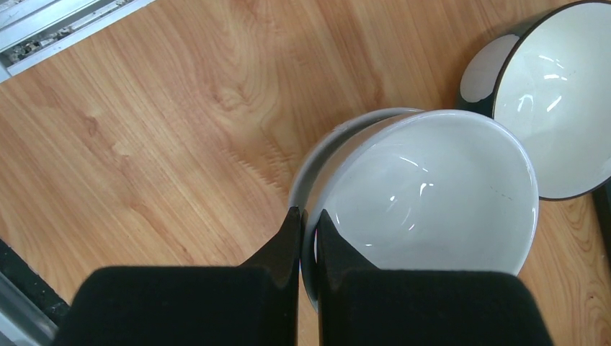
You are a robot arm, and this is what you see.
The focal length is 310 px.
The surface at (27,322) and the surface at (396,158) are 271 mm apart.
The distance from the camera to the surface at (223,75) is 195 mm.
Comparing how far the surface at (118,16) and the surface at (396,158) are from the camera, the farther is the surface at (118,16).
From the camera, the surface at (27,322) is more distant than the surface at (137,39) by 32 mm.
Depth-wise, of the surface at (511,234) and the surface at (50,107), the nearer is the surface at (511,234).
